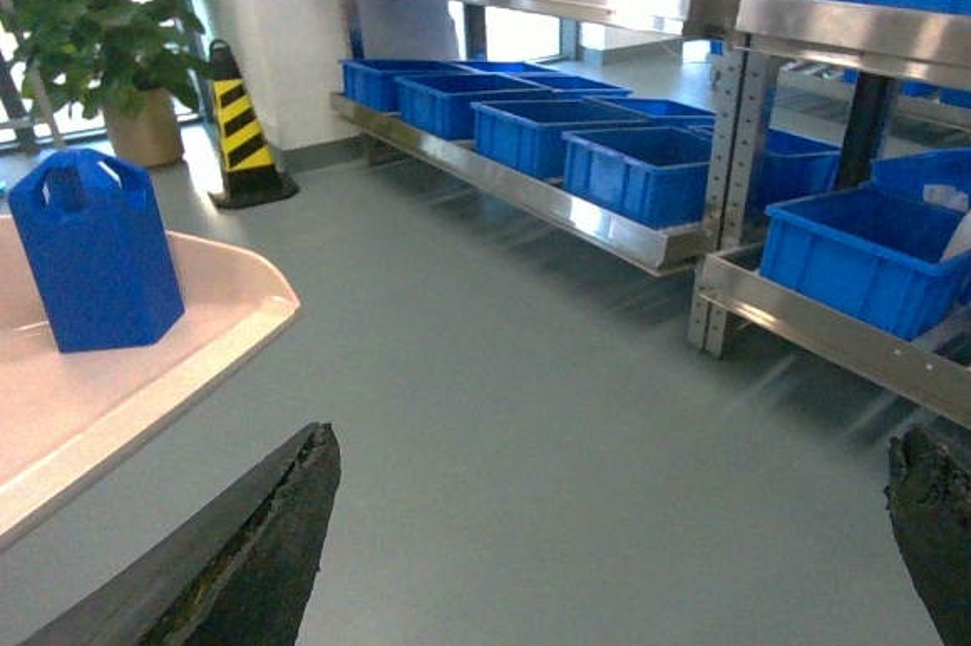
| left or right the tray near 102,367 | left |
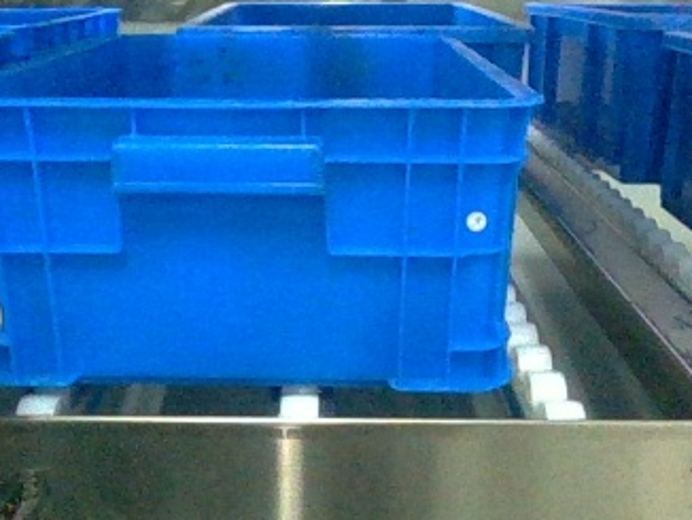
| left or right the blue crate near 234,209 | left |
